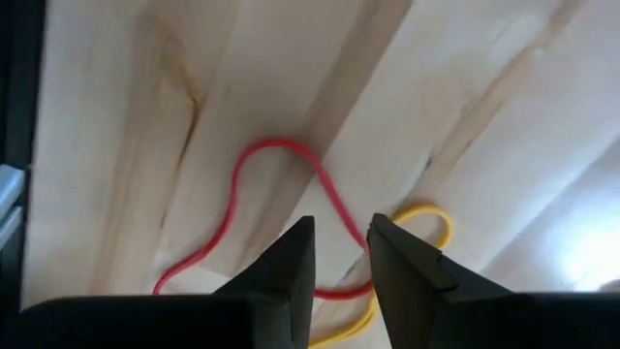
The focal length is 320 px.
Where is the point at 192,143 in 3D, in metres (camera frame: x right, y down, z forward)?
(-0.043, -0.011, 0.109)

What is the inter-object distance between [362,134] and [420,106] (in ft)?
0.068

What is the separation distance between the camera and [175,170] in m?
0.114

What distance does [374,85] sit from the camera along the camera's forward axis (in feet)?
0.327

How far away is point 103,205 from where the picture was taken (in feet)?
0.398

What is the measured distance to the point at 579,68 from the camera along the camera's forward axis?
97 mm

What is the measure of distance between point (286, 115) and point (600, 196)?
0.400 feet

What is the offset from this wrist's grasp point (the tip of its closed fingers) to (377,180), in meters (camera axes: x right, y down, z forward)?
(0.012, -0.016, 0.006)

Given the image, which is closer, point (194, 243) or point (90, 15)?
point (90, 15)

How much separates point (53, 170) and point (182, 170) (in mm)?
48

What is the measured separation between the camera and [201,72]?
0.098 m

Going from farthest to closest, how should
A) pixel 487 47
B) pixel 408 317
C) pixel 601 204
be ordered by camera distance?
pixel 601 204, pixel 487 47, pixel 408 317

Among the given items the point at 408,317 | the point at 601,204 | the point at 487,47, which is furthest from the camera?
the point at 601,204

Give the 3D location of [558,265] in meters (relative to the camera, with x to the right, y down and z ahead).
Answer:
(0.105, 0.039, 0.135)

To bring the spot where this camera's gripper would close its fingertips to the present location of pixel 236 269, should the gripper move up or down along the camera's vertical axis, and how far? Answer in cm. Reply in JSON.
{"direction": "down", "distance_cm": 2.2}

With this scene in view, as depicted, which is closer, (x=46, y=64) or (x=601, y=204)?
(x=46, y=64)

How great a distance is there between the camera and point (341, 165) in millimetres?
113

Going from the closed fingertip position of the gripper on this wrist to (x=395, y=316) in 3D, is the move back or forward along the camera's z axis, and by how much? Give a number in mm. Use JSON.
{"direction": "back", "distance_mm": 31}

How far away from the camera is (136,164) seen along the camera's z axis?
113mm

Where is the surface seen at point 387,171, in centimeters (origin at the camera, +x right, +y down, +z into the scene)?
(2.6, -0.1, 11.4)

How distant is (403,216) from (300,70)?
6.6 cm

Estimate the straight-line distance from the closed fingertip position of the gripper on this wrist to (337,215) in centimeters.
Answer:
1.4

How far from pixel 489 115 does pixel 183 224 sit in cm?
11.9

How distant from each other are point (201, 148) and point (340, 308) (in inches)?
3.77

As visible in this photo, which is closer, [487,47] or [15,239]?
[487,47]

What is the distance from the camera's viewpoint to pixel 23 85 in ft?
0.327

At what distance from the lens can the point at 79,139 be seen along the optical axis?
4.26 inches
